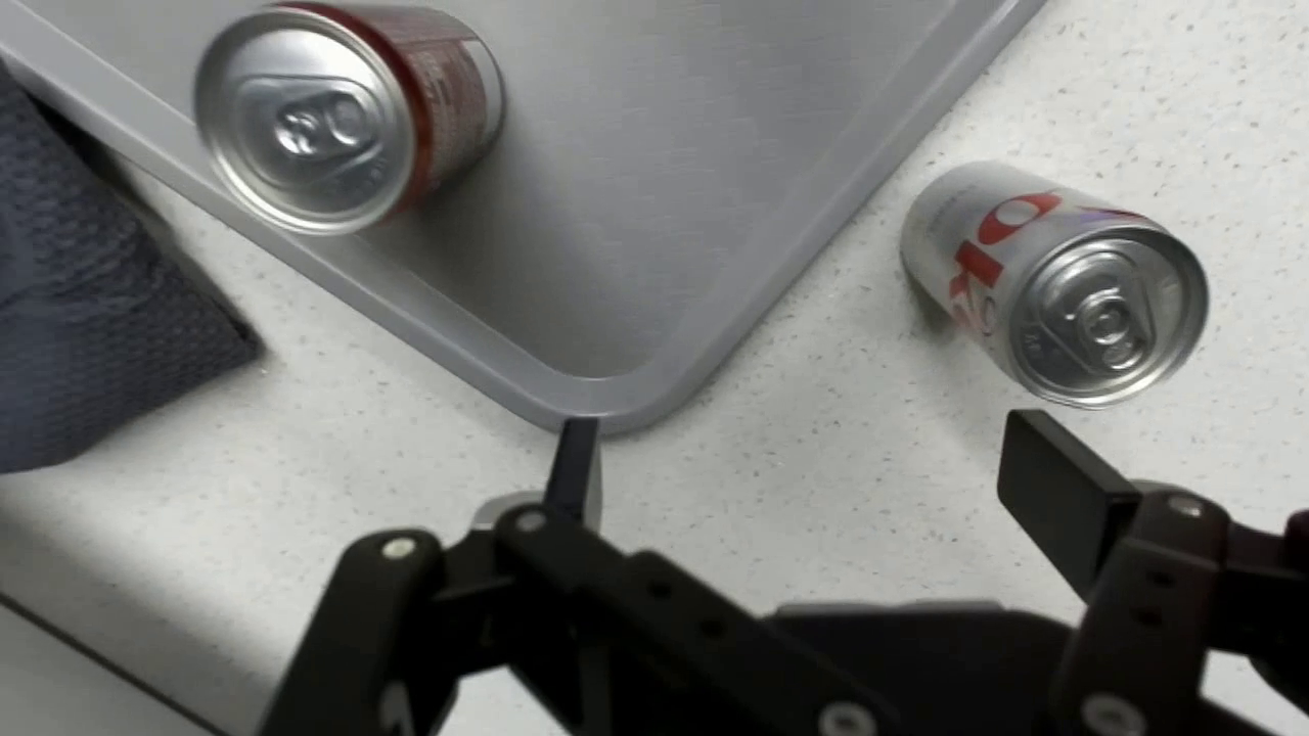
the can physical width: 5.6 centimeters.
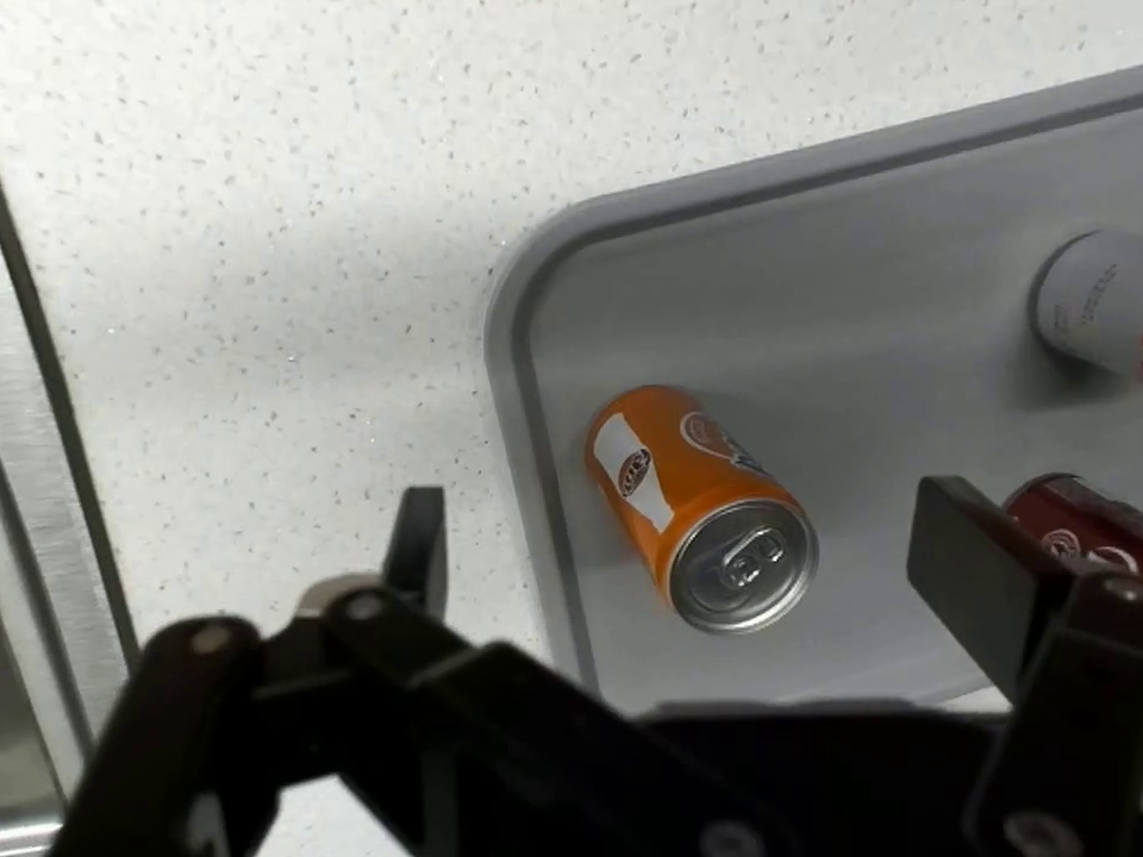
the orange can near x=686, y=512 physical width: 5.2 centimeters.
